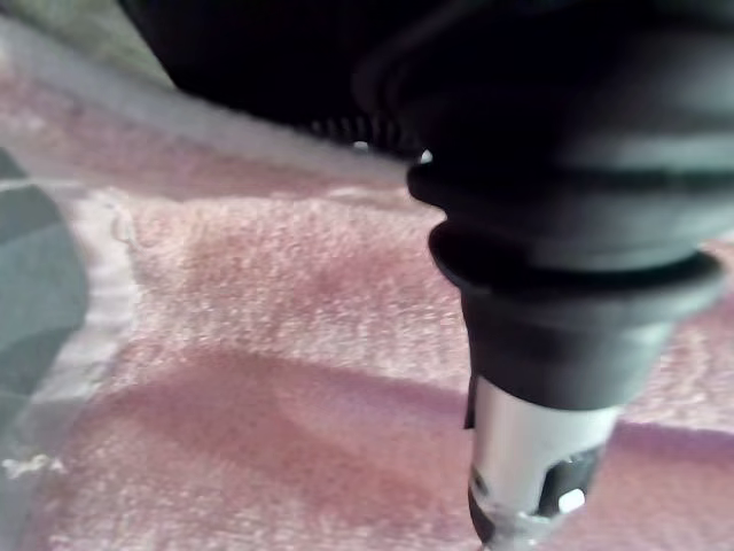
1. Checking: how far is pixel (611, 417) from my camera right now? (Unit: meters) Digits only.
0.073
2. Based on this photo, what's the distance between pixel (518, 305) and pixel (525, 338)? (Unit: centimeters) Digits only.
0.7
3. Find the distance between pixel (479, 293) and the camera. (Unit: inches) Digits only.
2.7
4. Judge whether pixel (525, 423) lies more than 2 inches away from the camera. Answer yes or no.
yes
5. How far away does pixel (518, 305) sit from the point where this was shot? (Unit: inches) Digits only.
2.5
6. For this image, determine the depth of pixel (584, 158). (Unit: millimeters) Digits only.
55
